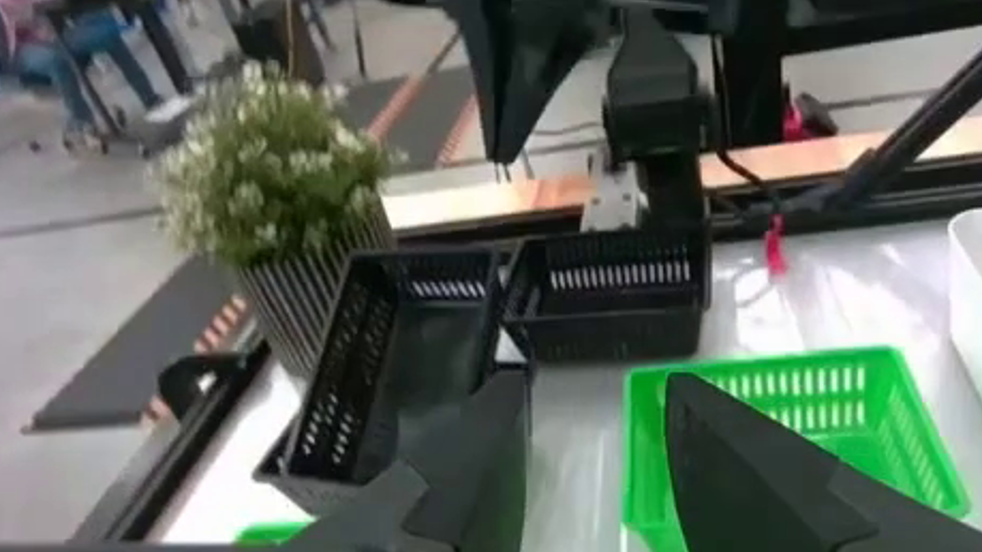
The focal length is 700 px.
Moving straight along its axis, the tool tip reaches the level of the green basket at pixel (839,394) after 0.253 m.
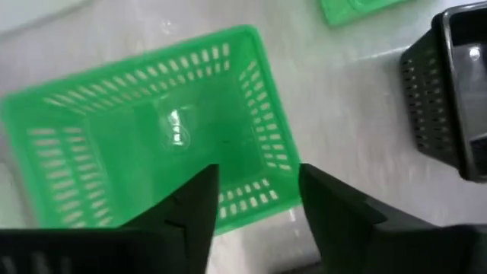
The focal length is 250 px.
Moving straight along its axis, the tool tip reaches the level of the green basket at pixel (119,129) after 0.087 m.
